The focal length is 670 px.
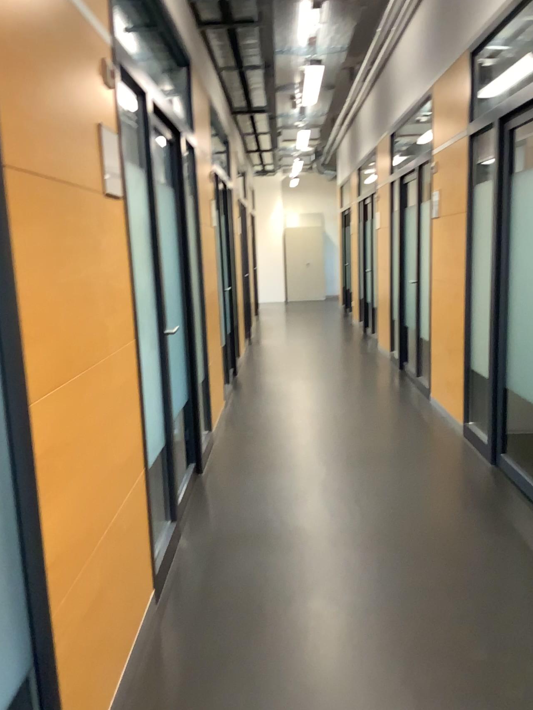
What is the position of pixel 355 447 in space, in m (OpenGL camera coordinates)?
(0.61, -0.64, -4.56)

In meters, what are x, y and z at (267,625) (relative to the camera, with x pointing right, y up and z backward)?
(0.00, -1.01, -2.47)

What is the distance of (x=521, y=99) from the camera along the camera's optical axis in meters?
3.39

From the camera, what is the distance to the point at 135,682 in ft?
7.11

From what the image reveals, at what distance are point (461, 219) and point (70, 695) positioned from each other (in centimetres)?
387

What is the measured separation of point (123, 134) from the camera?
2689mm

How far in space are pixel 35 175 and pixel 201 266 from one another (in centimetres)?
318

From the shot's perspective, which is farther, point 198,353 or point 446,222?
point 446,222

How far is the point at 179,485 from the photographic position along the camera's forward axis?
3.80 m

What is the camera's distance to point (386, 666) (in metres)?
2.19

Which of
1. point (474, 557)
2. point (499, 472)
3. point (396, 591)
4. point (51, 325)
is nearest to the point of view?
point (51, 325)

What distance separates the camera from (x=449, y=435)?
4.77 m

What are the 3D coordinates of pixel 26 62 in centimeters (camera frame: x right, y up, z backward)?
(-54, 66, -152)

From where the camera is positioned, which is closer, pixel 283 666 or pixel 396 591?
pixel 283 666

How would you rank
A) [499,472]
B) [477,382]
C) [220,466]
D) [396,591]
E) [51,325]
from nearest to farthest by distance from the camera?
[51,325] → [396,591] → [499,472] → [220,466] → [477,382]

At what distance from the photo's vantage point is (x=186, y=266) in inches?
167

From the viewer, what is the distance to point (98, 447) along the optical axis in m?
1.97

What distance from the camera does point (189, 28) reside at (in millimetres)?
4404

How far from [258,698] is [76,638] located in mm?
686

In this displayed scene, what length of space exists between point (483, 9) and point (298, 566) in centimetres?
328

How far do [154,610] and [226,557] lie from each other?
50cm

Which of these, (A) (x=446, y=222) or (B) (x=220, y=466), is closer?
(B) (x=220, y=466)

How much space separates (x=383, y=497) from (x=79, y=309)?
2339 mm
